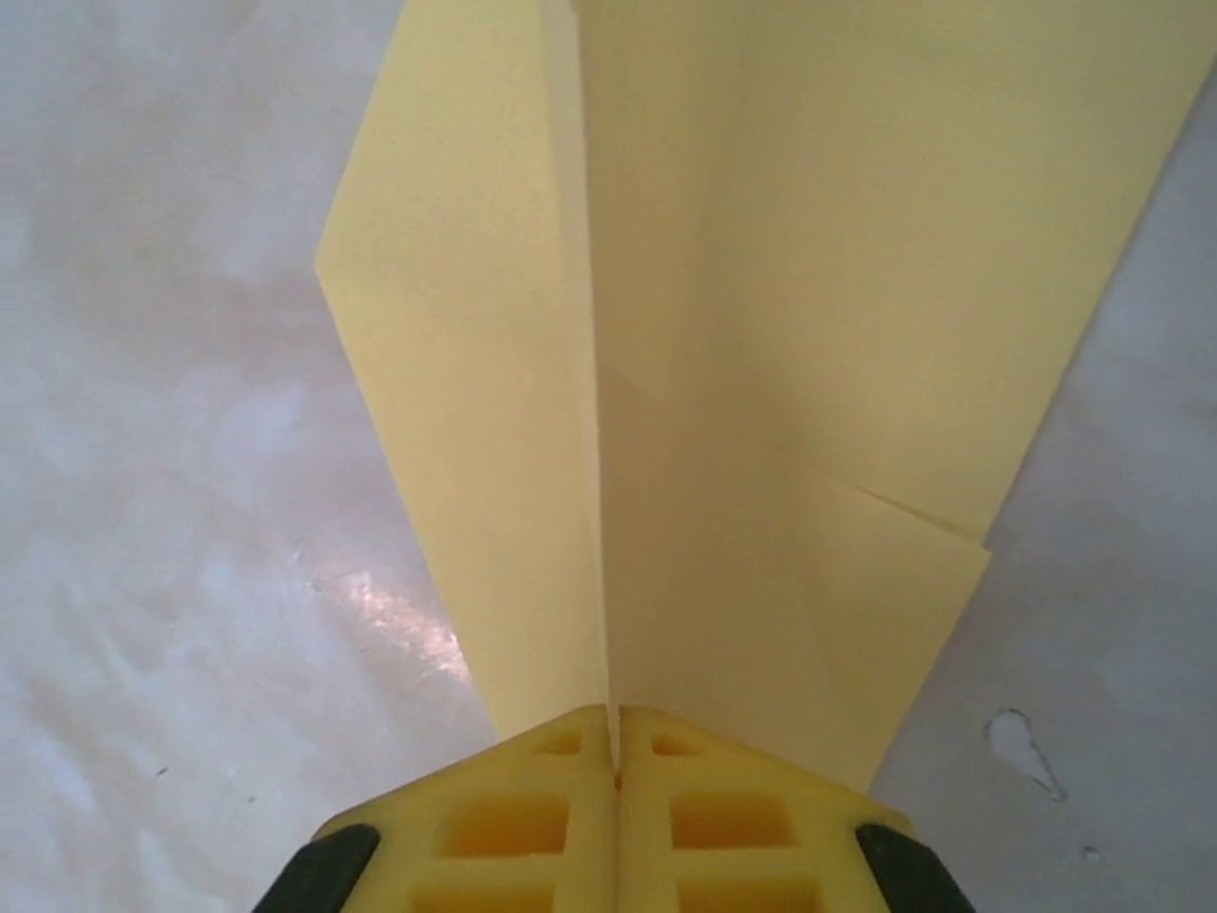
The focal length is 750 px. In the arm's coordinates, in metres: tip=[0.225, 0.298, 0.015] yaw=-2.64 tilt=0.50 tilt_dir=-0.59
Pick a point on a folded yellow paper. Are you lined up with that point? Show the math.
Folded yellow paper: at (761, 343)
Spot straight below the gripper: (624, 730)
Error right in the picture ≈ 0.018 m
Error up in the picture ≈ 0.049 m
Picture right, in the arm's axes = (cos(yaw), sin(yaw)) = (cos(-2.64), sin(-2.64)) = (-0.877, -0.481)
Picture up, in the arm's axes = (-sin(yaw), cos(yaw)) = (0.481, -0.877)
Move = error right · picture right + error up · picture up = 0.018 · (-0.877, -0.481) + 0.049 · (0.481, -0.877) = (0.008, -0.052) m
New position = tip + move = (0.225, 0.298) + (0.008, -0.052) = (0.233, 0.246) m
Distance to move = √(0.008² + (-0.052)²) = 0.053 m
Lined up (within 0.02 m)? 0.053 ≥ 0.02, so no
